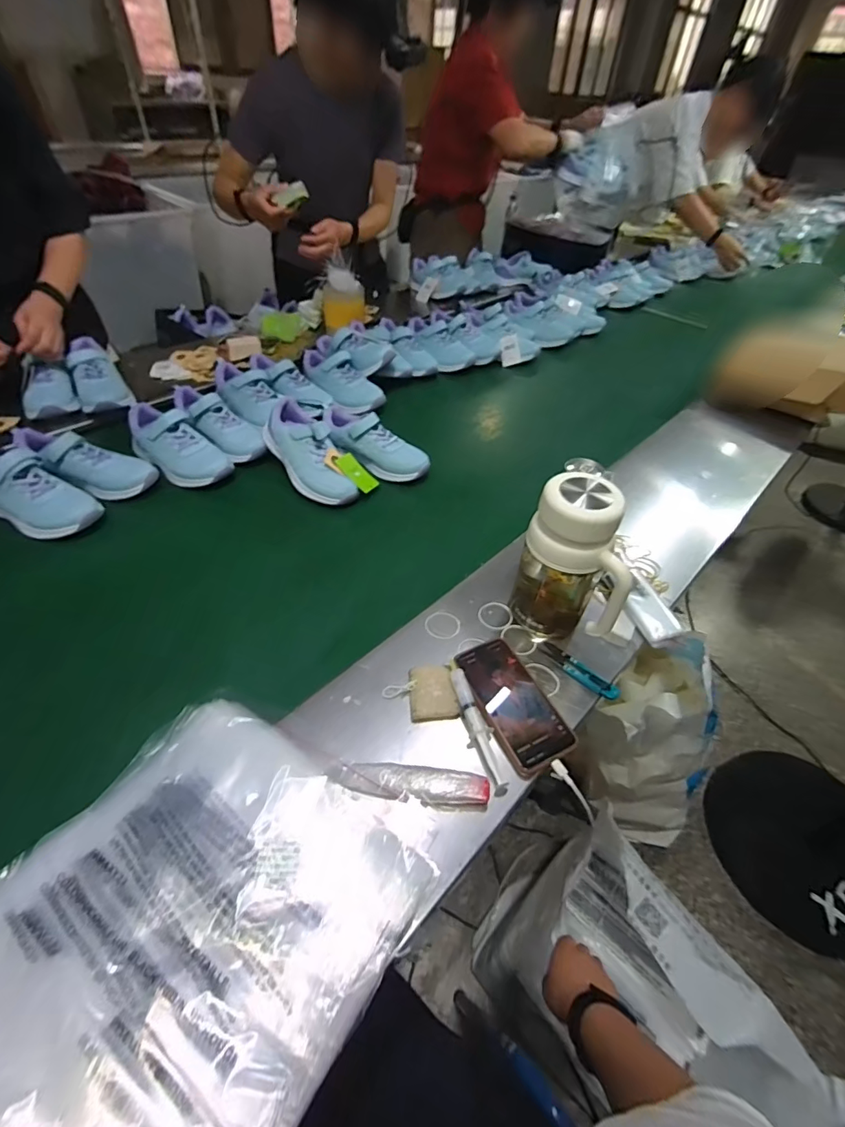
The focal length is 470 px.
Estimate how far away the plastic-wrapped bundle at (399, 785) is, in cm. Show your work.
Edge pixels: (329, 776), (490, 793)
Actual span across the line of sight ≈ 16.5 cm
Span in the image = √((490 − 329)² + (793 − 776)²) = 162 px
Distance from the camera = focal length × actual span ÷ span in the image = 470 × 16.5 ÷ 162 = 47.9 cm
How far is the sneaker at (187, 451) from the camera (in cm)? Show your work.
Edge pixels: (132, 406), (212, 486)
Actual span across the line of sight ≈ 20.6 cm
Span in the image = √((212 − 132)² + (486 − 406)²) = 113 px
Distance from the camera = focal length × actual span ÷ span in the image = 470 × 20.6 ÷ 113 = 85.7 cm
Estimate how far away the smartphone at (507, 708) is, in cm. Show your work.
Edge pixels: (474, 647), (551, 763)
Actual span across the line of sight ≈ 16.2 cm
Span in the image = √((551 − 474)² + (763 − 647)²) = 139 px
Distance from the camera = focal length × actual span ÷ span in the image = 470 × 16.2 ÷ 139 = 54.8 cm
